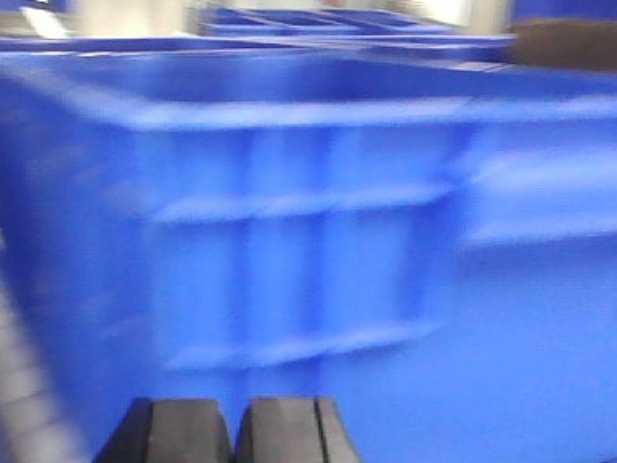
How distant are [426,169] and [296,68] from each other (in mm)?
455

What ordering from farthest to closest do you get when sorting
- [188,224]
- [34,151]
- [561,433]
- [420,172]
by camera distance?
[34,151], [561,433], [420,172], [188,224]

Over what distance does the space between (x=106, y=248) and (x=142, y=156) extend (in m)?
0.06

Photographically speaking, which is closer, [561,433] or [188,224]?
[188,224]

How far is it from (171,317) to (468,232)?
3.98 inches

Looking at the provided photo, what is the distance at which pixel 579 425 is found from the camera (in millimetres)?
344

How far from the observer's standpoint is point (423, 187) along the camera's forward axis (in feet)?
0.89

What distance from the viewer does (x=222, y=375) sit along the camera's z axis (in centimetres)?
25.6

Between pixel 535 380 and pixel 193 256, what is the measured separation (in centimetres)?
15.6

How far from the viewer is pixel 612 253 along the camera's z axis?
1.070ft

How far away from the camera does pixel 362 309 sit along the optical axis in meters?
0.28

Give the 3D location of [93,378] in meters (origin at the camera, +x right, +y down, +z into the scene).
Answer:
(-0.089, 0.061, 0.322)

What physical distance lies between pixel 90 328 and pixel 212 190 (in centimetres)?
11.2

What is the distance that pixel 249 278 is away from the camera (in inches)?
9.90

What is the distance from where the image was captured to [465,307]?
0.30 m

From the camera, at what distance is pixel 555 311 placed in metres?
0.32

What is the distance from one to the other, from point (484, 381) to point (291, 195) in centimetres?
11.6

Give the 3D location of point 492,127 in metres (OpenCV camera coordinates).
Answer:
(0.061, -0.035, 0.275)

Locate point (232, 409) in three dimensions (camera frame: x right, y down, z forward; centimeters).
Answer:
(-2.5, 5.8, 25.9)

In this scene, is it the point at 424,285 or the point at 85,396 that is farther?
the point at 85,396

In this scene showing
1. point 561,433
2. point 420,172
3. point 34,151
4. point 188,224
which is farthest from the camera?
point 34,151

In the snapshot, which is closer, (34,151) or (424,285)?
(424,285)

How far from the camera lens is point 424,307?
287mm
